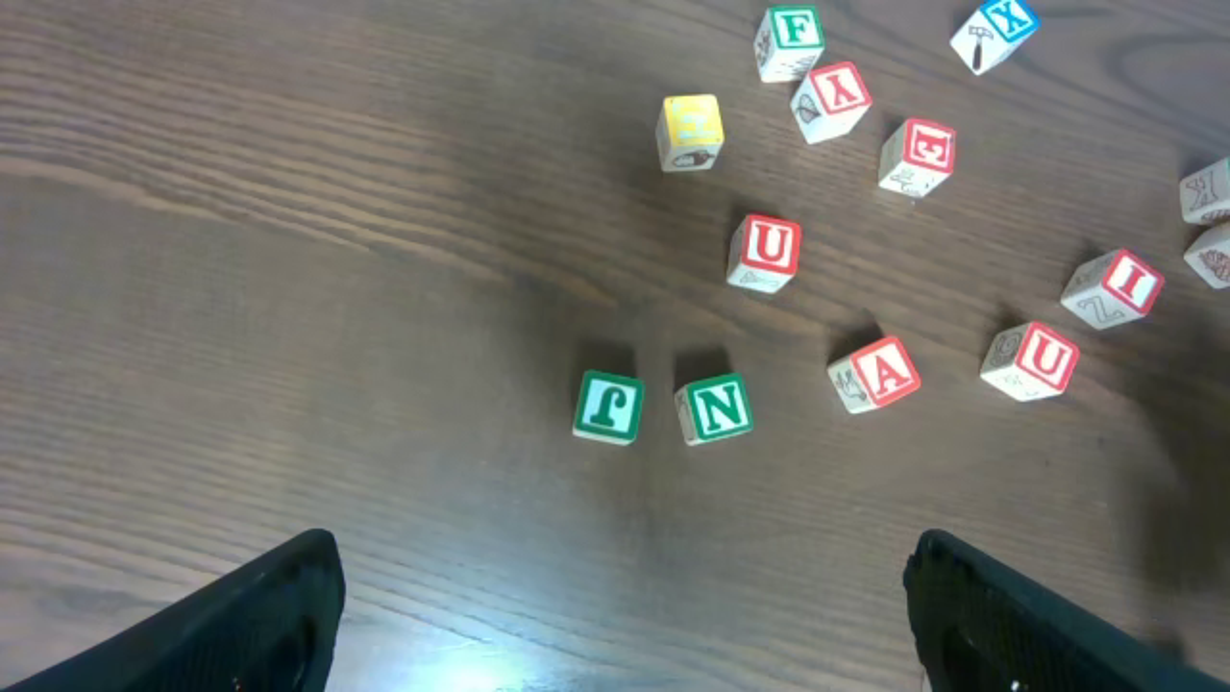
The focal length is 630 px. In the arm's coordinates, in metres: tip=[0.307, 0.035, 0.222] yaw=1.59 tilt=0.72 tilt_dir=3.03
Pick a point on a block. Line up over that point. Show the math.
Block: at (875, 371)
Spot straight below the gripper: (563, 528)
Error right in the picture ≈ 0.158 m
Error up in the picture ≈ 0.078 m
Picture right, in the arm's axes = (cos(yaw), sin(yaw)) = (cos(1.59), sin(1.59)) = (-0.019, 1.000)
Picture up, in the arm's axes = (-sin(yaw), cos(yaw)) = (-1.000, -0.019)
Move = error right · picture right + error up · picture up = 0.158 · (-0.019, 1.000) + 0.078 · (-1.000, -0.019) = (-0.081, 0.157) m
New position = tip + move = (0.307, 0.035) + (-0.081, 0.157) = (0.226, 0.192) m
Distance to move = √((-0.081)² + 0.157²) = 0.177 m
Lined up already (within 0.02 m)? 0.177 ≥ 0.02, so no
